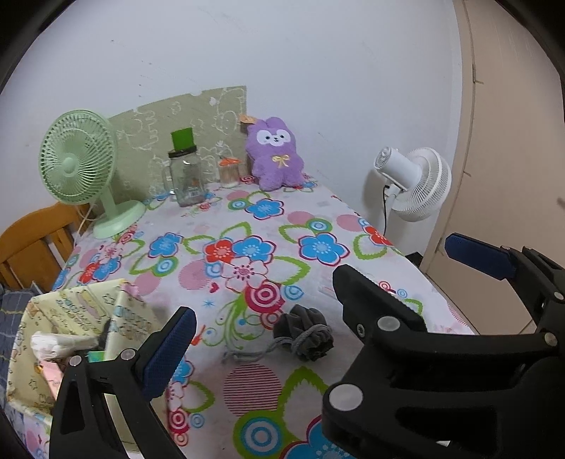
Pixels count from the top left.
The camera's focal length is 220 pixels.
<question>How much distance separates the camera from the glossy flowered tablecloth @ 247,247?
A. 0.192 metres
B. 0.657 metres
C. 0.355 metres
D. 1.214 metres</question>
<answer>C.</answer>
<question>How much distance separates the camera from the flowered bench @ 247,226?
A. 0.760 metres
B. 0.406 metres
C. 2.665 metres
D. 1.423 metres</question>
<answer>B.</answer>
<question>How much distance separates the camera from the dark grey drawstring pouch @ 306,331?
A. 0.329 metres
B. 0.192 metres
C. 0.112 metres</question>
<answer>B.</answer>
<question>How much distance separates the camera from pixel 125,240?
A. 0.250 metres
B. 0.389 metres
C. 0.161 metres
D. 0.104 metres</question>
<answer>B.</answer>
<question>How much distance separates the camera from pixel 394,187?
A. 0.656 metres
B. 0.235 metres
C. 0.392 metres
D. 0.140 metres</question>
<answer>A.</answer>
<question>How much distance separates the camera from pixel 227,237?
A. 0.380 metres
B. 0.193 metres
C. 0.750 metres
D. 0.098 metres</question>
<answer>A.</answer>
